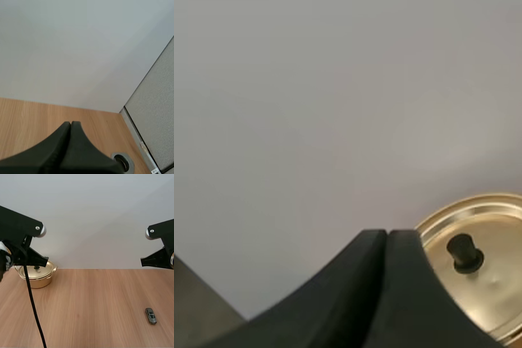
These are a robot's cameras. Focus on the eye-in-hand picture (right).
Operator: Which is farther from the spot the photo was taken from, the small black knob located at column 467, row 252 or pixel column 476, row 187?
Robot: Pixel column 476, row 187.
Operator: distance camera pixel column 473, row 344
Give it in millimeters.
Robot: 65 mm.
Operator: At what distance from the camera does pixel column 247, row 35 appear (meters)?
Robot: 0.448 m.
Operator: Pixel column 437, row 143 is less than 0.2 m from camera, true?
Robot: No.
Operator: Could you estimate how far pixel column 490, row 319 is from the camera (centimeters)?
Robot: 37.8 cm.
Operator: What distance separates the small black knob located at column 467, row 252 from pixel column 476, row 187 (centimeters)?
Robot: 11.9 cm.
